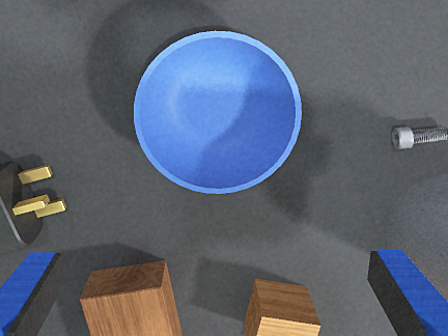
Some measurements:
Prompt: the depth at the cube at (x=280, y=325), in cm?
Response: 25.1

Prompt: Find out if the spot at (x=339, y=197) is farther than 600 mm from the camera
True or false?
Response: False.

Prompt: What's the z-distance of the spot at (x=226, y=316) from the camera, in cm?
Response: 29.1

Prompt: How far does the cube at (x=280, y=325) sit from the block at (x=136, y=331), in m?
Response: 0.084

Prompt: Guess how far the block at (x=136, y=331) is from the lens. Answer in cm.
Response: 25.8

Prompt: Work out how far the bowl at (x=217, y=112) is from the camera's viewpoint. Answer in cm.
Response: 23.4

